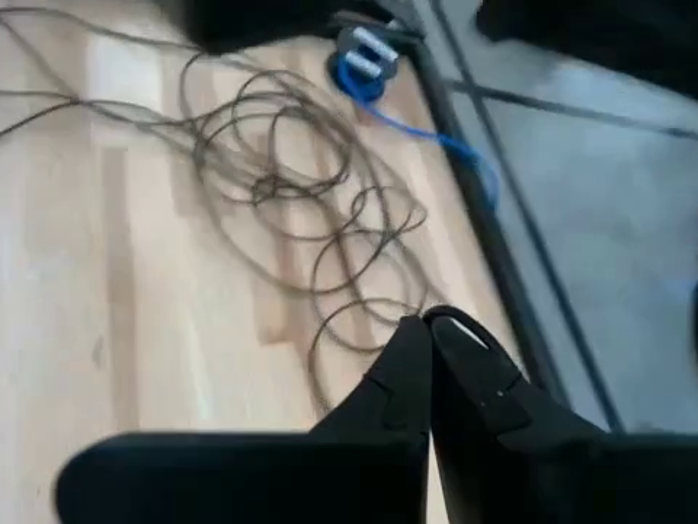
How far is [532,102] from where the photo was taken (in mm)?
2155

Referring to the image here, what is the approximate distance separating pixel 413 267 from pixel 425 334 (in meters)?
0.319

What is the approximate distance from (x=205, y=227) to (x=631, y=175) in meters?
2.468

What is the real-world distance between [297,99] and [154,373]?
272 millimetres

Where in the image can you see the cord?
(386, 302)

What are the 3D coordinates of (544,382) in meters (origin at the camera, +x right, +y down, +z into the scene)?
(0.169, 0.104, 0.392)

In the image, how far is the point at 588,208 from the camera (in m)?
1.962

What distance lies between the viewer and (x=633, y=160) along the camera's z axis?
231.3 centimetres

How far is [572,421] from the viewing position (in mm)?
59

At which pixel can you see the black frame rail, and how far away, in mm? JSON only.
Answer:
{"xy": [502, 249], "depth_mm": 437}

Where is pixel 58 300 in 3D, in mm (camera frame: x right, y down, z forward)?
(-172, 23, 290)

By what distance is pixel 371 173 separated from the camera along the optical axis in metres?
0.435

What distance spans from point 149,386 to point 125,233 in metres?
0.104

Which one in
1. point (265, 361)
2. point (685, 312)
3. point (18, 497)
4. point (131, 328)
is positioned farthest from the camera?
point (685, 312)

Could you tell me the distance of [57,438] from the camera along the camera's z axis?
0.260 metres

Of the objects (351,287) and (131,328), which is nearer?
(131,328)

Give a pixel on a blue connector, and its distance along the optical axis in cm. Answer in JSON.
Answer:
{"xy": [361, 61], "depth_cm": 45.0}

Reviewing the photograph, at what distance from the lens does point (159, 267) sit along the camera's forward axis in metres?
0.322

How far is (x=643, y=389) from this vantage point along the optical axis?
5.332ft

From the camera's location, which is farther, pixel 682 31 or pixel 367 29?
pixel 367 29
